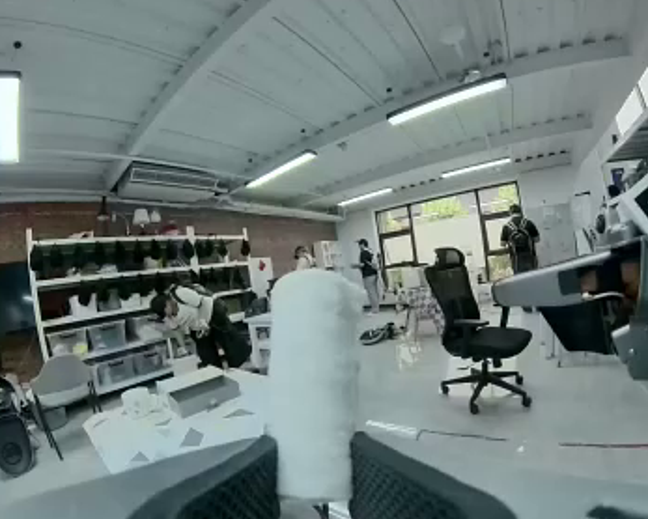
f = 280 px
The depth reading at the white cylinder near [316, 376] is 0.3 feet.
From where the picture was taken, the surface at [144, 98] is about 7.2 feet away.
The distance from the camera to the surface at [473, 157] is 15.4 feet.
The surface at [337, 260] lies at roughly 20.0 feet from the camera.
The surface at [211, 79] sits 7.4 feet from the camera.
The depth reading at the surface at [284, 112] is 10.0 feet.
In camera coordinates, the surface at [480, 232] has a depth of 16.4 feet.
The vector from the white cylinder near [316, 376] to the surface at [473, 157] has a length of 18.5 feet.
